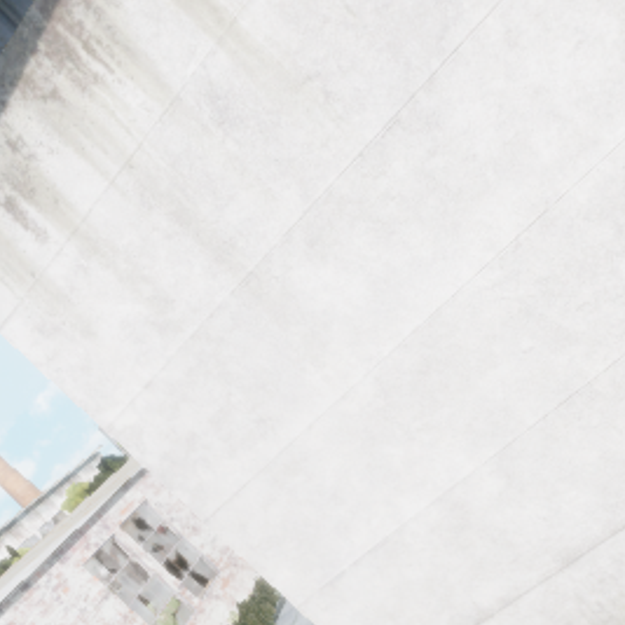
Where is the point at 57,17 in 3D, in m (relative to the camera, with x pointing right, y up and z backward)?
(-2.03, 2.30, -6.71)

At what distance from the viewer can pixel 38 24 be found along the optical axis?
6.77m

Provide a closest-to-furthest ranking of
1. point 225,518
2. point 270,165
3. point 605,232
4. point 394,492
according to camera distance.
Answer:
point 605,232 < point 270,165 < point 394,492 < point 225,518

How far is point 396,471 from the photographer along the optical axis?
692 centimetres

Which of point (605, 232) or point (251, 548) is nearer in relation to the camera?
point (605, 232)

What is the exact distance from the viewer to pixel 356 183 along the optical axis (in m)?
6.40

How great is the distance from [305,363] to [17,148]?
10.3ft

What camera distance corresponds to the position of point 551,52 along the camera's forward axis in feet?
19.1

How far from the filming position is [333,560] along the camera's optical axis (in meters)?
7.33

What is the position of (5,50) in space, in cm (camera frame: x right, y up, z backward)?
(-252, 210, -689)

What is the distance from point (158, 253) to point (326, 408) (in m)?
2.05

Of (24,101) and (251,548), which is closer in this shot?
(24,101)

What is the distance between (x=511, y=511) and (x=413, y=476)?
982mm

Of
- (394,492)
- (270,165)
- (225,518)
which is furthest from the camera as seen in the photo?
(225,518)

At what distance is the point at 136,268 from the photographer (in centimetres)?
708

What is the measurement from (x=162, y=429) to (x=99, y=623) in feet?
41.3

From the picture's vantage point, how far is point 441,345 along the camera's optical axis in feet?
21.4

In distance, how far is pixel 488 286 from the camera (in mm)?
6322

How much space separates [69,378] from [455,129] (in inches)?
170

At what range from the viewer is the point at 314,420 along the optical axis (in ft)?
23.0

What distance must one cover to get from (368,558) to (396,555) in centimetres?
29

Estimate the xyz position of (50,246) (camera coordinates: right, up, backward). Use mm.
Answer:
(-2377, 531, -7240)
